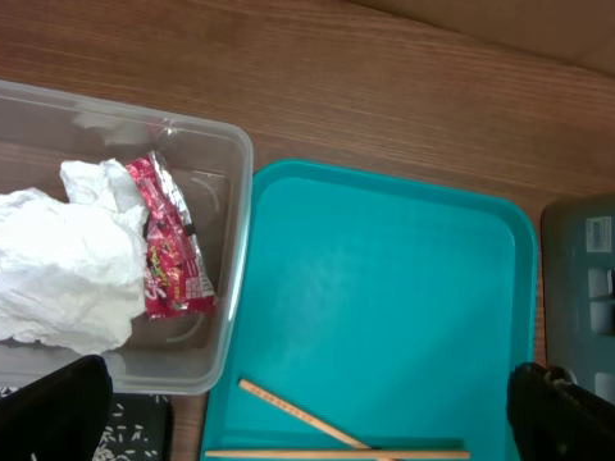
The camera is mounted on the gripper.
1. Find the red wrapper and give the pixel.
(167,243)
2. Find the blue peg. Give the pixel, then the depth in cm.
This photo doesn't show any blue peg.
